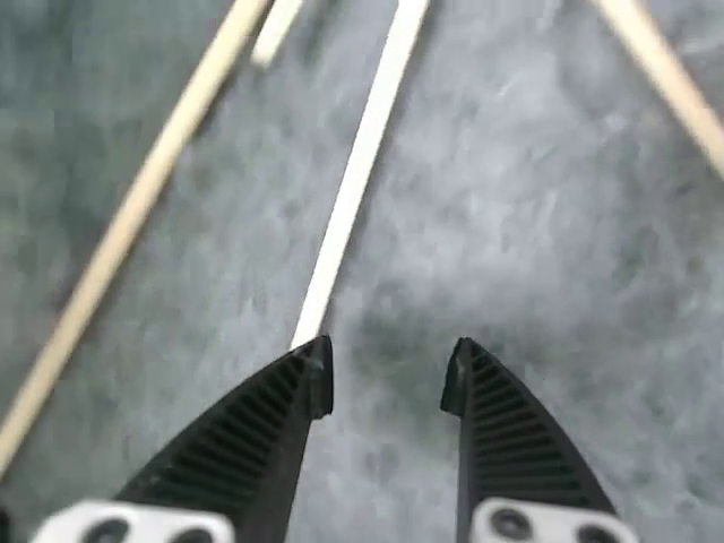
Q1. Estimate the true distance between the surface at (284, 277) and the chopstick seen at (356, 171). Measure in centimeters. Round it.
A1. 3

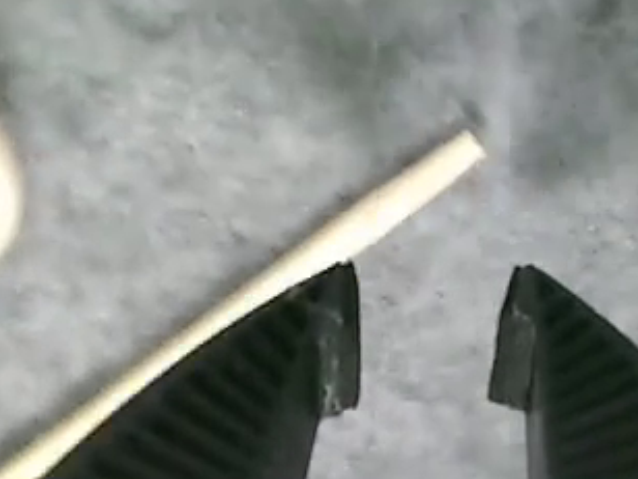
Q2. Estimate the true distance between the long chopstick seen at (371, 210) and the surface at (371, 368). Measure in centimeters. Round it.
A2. 3

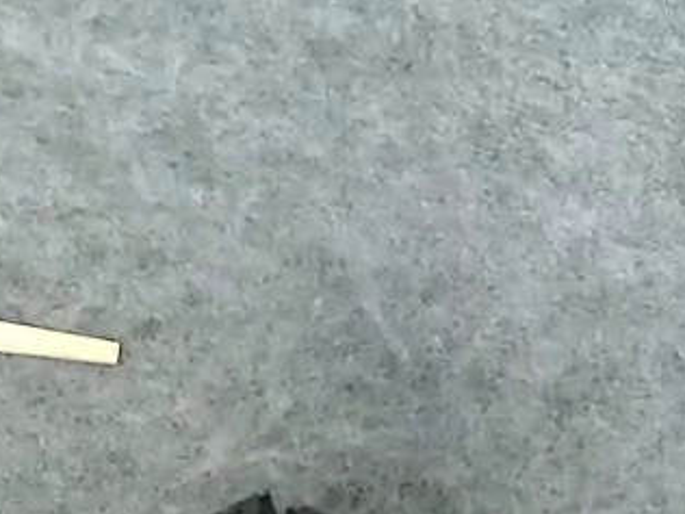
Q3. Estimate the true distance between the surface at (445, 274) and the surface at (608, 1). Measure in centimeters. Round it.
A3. 11

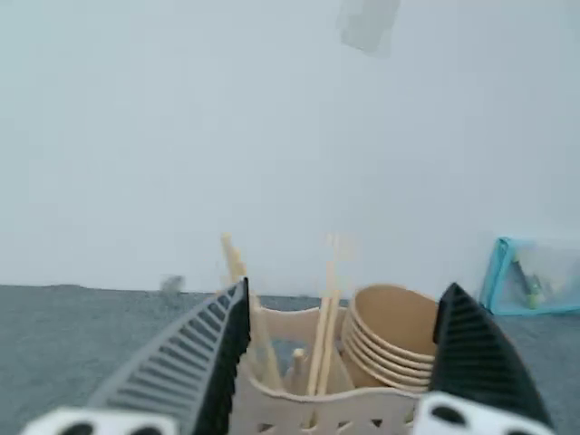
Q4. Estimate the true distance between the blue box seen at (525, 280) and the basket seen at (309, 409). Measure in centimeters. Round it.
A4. 51

